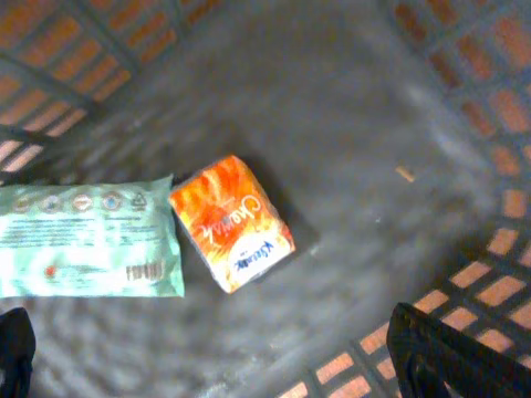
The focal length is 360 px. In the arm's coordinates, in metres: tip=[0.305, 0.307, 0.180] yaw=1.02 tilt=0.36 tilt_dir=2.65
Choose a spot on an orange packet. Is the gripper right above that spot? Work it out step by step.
Orange packet: at (236, 227)
Spot straight below the gripper: (217, 233)
Offset right in the picture ≈ 0.011 m
Offset up in the picture ≈ 0.005 m
Picture right, in the arm's axes = (cos(yaw), sin(yaw)) = (cos(1.02), sin(1.02)) = (0.523, 0.852)
Picture up, in the arm's axes = (-sin(yaw), cos(yaw)) = (-0.852, 0.523)
Move = offset right × picture right + offset up × picture up = 0.011 × (0.523, 0.852) + 0.005 × (-0.852, 0.523) = (0.001, 0.012) m
Target = tip + move = (0.305, 0.307) + (0.001, 0.012) = (0.306, 0.319) m
Length of the move = √(0.001² + 0.012²) = 0.012 m
Lined up (within 0.02 m)? 0.012 < 0.02, so yes
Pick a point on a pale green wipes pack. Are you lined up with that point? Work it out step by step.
Pale green wipes pack: at (85, 243)
Spot straight below the gripper: (217, 233)
Offset right in the picture ≈ -0.082 m
Offset up in the picture ≈ -0.007 m
Picture right, in the arm's axes = (cos(yaw), sin(yaw)) = (cos(1.02), sin(1.02)) = (0.523, 0.852)
Picture up, in the arm's axes = (-sin(yaw), cos(yaw)) = (-0.852, 0.523)
Move = offset right × picture right + offset up × picture up = -0.082 × (0.523, 0.852) + (-0.007) × (-0.852, 0.523) = (-0.037, -0.074) m
Target = tip + move = (0.305, 0.307) + (-0.037, -0.074) = (0.268, 0.233) m
Length of the move = √((-0.037)² + (-0.074)²) = 0.083 m
Lined up (within 0.02 m)? 0.083 ≥ 0.02, so no
